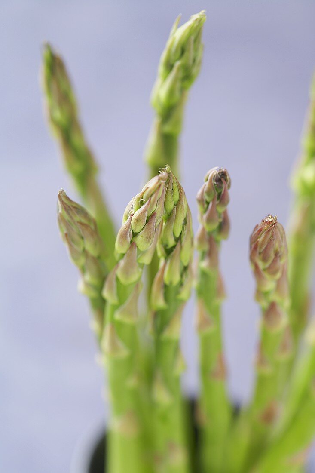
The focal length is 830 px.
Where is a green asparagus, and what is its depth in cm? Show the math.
Pixel: (74, 144)
Opposite edges: (46, 44), (112, 265)
Size in the image = √((112 − 46)² + (265 − 44)²) = 231 px
True size ≈ 7.5 cm
Distance from the camera = focal length × true size / size in the image = 830 × 7.5 / 231 = 26.9 cm
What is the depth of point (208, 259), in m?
0.243
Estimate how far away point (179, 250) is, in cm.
23.1
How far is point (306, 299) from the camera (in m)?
0.285
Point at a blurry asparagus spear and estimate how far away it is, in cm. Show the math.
Pixel: (270, 330)
Opposite edges: (249, 465), (274, 217)
Size in the image = √((274 − 249)² + (465 − 217)²) = 249 px
True size ≈ 7.8 cm
Distance from the camera = focal length × true size / size in the image = 830 × 7.8 / 249 = 26.0 cm
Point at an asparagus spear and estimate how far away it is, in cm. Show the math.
Pixel: (173, 98)
Opposite edges: (149, 292), (194, 15)
Size in the image = √((194 − 149)² + (292 − 15)²) = 281 px
True size ≈ 8.2 cm
Distance from the camera = focal length × true size / size in the image = 830 × 8.2 / 281 = 24.2 cm
